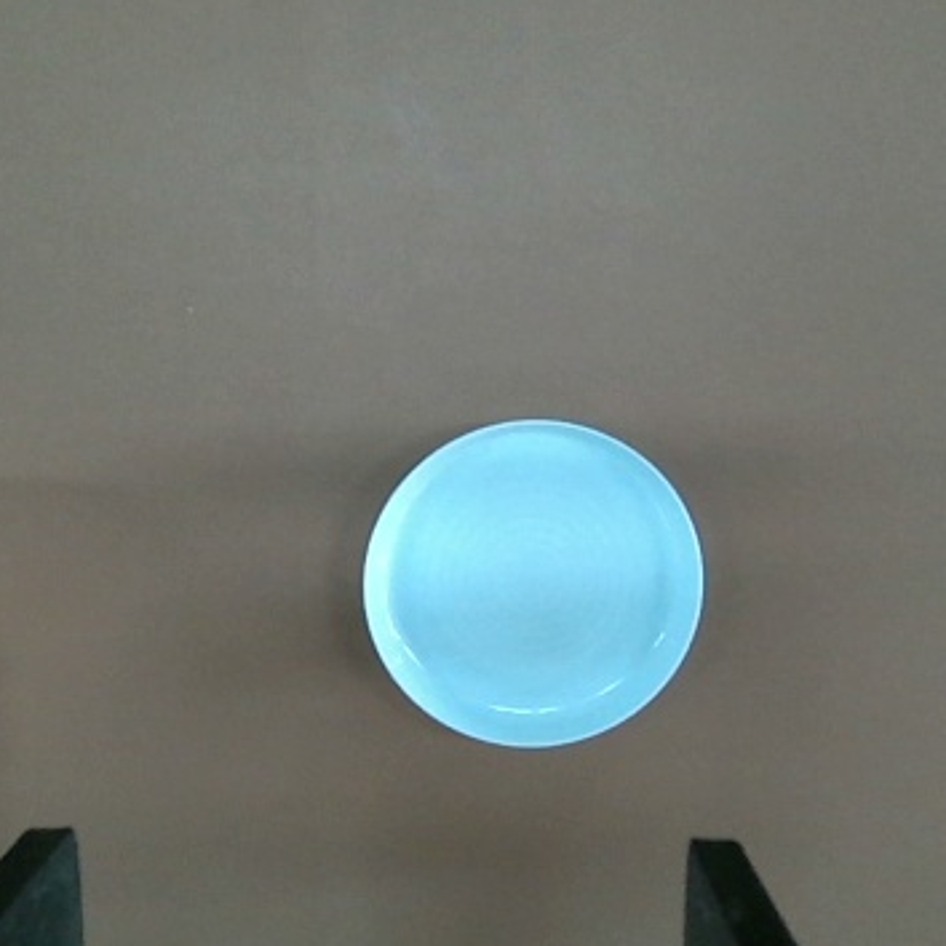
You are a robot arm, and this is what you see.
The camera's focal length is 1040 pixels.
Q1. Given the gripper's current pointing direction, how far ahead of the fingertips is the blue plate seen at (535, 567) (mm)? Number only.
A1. 413

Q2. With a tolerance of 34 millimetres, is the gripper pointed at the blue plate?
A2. Nope.

